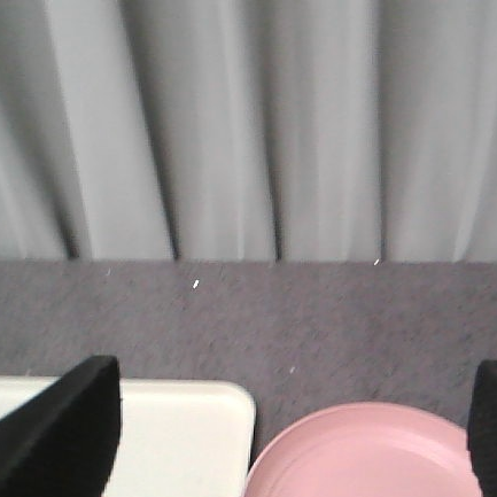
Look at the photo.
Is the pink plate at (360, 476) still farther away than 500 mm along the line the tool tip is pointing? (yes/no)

no

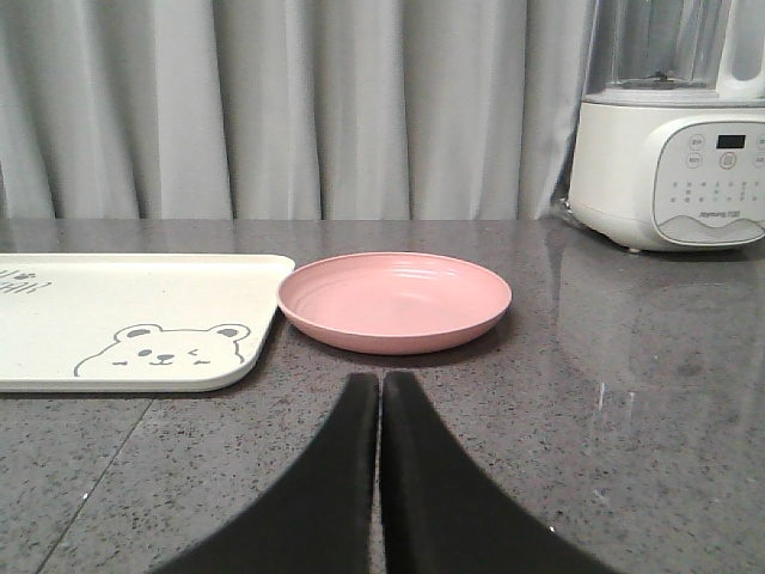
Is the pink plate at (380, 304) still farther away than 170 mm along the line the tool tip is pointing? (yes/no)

yes

